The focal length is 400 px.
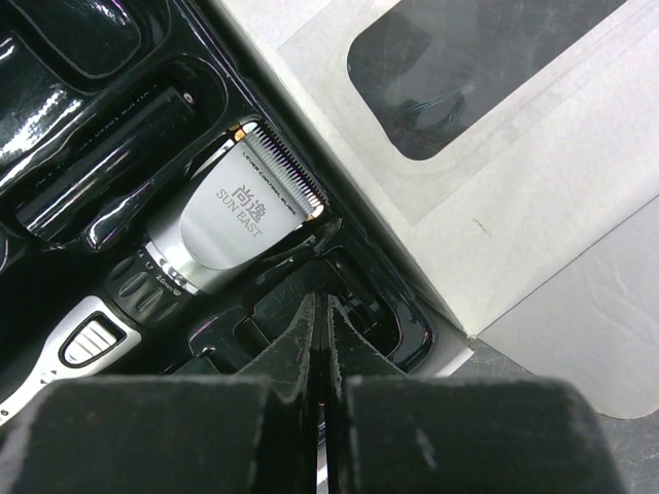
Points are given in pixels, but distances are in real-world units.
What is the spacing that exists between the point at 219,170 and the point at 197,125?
0.02 m

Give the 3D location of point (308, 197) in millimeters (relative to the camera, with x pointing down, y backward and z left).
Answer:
(-20, -156, 7)

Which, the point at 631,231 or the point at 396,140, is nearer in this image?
the point at 396,140

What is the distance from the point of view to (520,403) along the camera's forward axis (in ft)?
0.11

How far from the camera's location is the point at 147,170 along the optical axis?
0.425 ft

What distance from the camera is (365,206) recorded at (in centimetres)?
14.0

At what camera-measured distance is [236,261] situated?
146 mm

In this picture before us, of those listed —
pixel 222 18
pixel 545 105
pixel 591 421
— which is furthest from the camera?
pixel 545 105

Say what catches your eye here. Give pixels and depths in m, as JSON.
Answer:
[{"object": "clipper", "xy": [221, 221], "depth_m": 0.143}, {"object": "black tray", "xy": [72, 62], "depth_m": 0.145}]

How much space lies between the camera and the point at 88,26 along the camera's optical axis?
0.14 metres

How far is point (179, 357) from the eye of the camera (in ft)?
0.51

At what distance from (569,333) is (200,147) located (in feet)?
0.47

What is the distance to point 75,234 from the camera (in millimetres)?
133

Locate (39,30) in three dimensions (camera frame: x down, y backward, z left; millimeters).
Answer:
(-77, -141, 102)

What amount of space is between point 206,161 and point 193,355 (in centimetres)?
7.3

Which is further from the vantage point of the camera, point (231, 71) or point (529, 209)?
point (529, 209)

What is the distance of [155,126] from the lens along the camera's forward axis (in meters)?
0.13

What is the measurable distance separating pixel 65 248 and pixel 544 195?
17.0 cm
